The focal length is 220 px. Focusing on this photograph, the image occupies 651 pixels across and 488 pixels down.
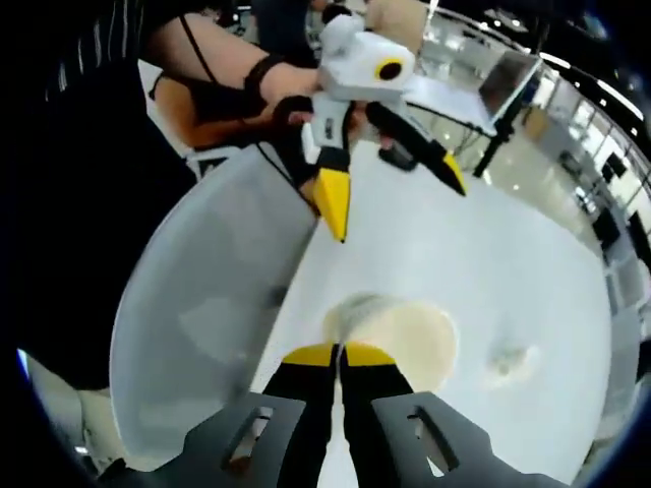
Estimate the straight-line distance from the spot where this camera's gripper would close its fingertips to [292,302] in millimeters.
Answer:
191

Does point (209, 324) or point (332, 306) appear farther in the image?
point (332, 306)

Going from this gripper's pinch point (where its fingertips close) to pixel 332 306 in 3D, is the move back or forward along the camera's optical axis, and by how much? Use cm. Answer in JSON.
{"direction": "forward", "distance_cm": 17.5}

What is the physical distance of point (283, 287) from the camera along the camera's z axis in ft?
1.10

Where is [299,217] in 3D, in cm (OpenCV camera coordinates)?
(-6.1, -4.9, 34.9)

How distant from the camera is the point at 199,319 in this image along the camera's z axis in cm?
21.6

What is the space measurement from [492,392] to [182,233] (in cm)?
50.7

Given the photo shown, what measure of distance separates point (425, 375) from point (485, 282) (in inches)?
12.96

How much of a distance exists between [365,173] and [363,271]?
234mm

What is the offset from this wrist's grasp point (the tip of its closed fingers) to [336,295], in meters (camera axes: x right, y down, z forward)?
(-0.012, 0.016, 0.184)

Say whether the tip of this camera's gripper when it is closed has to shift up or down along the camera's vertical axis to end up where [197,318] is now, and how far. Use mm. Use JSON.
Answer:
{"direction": "down", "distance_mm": 32}

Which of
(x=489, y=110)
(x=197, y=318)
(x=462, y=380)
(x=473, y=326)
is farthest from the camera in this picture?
(x=489, y=110)

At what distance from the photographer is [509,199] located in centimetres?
46.6

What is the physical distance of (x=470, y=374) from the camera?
250mm

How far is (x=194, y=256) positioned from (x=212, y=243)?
2.8 centimetres

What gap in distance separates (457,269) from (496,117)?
35.7 centimetres

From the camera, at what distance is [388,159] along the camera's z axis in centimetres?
47.2

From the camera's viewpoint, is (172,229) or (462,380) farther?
(462,380)

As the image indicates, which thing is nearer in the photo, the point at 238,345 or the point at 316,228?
the point at 238,345

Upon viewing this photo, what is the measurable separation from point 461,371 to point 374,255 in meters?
0.24

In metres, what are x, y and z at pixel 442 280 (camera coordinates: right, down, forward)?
(0.180, 0.056, 0.333)

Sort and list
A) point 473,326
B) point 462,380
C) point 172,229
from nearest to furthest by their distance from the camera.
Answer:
point 172,229 < point 462,380 < point 473,326

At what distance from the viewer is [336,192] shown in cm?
13.6

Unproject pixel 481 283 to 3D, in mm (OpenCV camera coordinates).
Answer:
(269, 67, 332)

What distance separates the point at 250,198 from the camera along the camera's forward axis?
0.26m

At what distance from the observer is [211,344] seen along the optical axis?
22.8 cm

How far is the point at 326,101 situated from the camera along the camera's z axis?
139 millimetres
